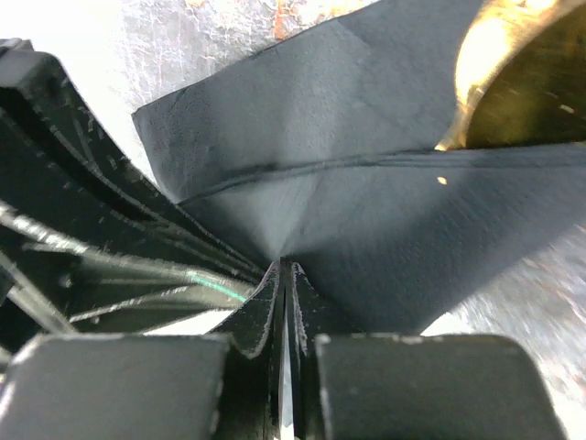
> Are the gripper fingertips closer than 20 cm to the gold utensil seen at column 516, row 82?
yes
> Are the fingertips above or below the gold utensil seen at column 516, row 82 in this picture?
below
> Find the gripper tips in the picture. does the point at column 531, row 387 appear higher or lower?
lower
